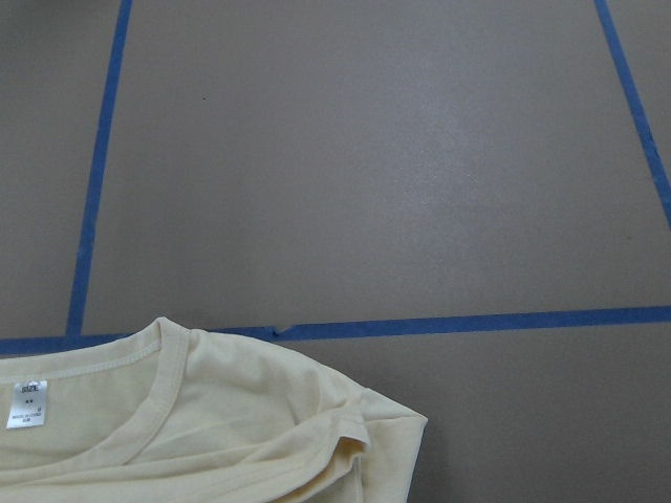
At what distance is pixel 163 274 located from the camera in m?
0.319

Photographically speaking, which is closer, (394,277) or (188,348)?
(188,348)

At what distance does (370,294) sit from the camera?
12.20 inches

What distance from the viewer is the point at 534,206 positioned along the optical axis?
0.331m

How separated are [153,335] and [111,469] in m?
0.077

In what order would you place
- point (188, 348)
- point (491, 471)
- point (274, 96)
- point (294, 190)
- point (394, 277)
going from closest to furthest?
point (491, 471) → point (188, 348) → point (394, 277) → point (294, 190) → point (274, 96)

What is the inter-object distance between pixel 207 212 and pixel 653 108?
33.7 centimetres

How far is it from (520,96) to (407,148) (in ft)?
0.324

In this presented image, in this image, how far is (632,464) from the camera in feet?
0.879

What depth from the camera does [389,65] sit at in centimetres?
38.2

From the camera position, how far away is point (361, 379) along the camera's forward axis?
0.291 m

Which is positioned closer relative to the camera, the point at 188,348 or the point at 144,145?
the point at 188,348

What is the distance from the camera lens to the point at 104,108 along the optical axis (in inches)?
14.67

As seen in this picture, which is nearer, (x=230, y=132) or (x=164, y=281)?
(x=164, y=281)

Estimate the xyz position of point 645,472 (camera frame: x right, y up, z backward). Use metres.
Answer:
(0.170, -0.123, -0.266)

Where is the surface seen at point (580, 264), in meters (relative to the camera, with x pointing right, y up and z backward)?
(0.158, -0.009, -0.314)

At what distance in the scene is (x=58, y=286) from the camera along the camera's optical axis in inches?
12.48

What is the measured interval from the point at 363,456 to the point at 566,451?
11.4cm

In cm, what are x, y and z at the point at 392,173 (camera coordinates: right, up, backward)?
(4.0, 5.4, -34.4)

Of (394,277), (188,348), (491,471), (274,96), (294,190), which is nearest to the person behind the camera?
(491,471)

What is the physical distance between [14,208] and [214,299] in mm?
163

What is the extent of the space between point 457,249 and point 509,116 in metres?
0.117

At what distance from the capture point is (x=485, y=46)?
0.388m
